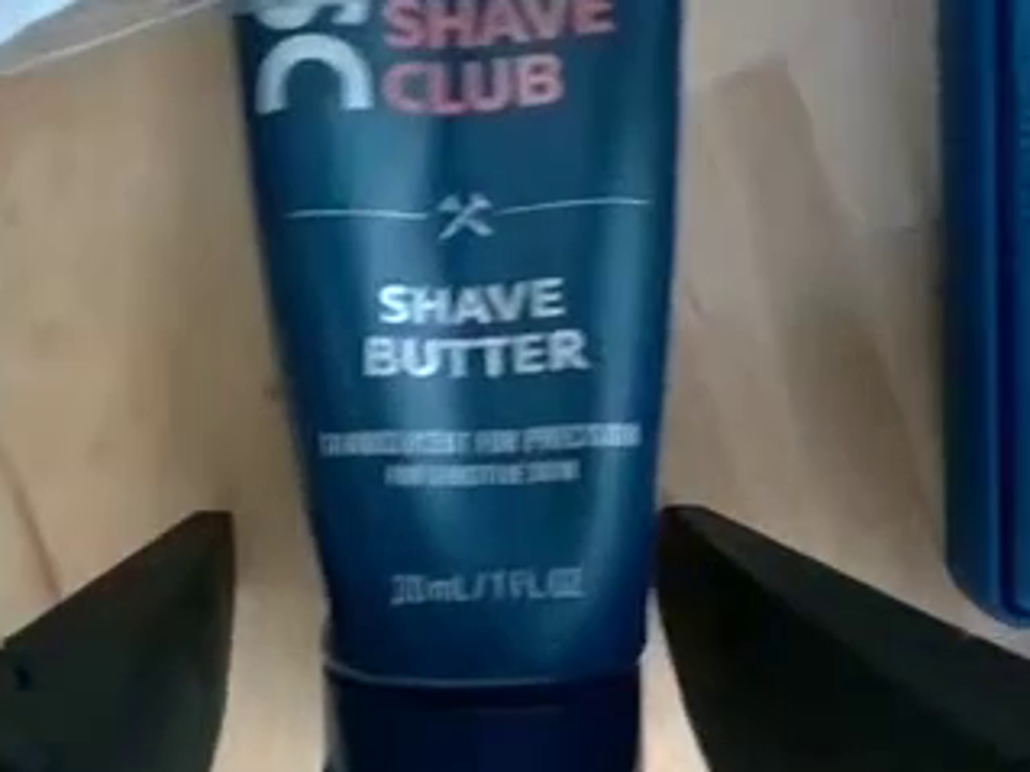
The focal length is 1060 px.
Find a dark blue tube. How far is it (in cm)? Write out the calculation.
Pixel: (463, 101)
Edge pixels: (282, 353), (663, 368)
Size in pixels = sqrt((663 - 282)^2 + (368 - 353)^2) = 381 px
Physical size ≈ 3.1 cm
Distance = focal length * physical size / size in pixels = 1060 * 3.1 / 381 = 8.6 cm
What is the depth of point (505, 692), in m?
0.088
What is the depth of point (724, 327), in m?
0.106
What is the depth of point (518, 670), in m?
0.088
